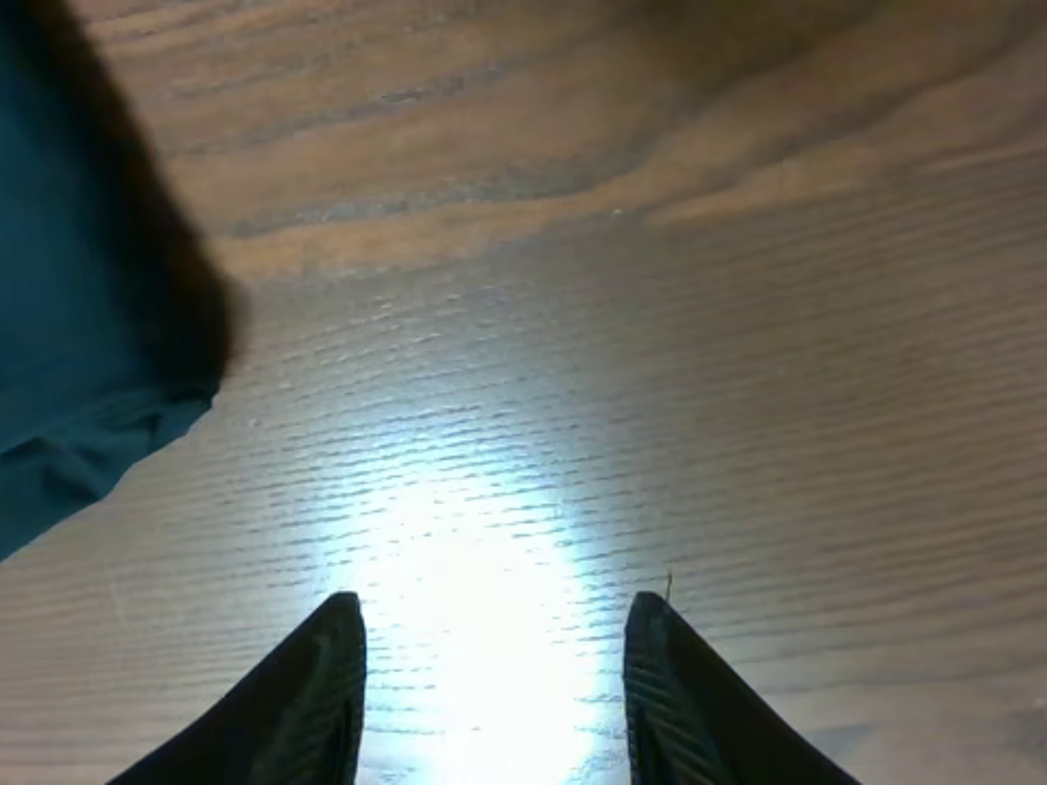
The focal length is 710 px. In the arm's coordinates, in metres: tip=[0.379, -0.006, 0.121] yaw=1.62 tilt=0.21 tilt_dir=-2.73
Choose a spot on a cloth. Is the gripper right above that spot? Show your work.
Cloth: at (16, 360)
Where the gripper would land: (531, 405)
Error right in the image: about -0.142 m
Error up in the image: about 0.018 m
Image right, in the arm's axes = (cos(yaw), sin(yaw)) = (cos(1.62), sin(1.62)) = (-0.049, 0.999)
Image up, in the arm's axes = (-sin(yaw), cos(yaw)) = (-0.999, -0.049)
Move = error right * image right + error up * image up = -0.142 * (-0.049, 0.999) + 0.018 * (-0.999, -0.049) = (-0.011, -0.143) m
Goal = tip + move = (0.379, -0.006) + (-0.011, -0.143) = (0.368, -0.149) m
Distance to move = sqrt((-0.011)^2 + (-0.143)^2) = 0.143 m
Lined up (within 0.02 m)? 0.143 >= 0.02, so no
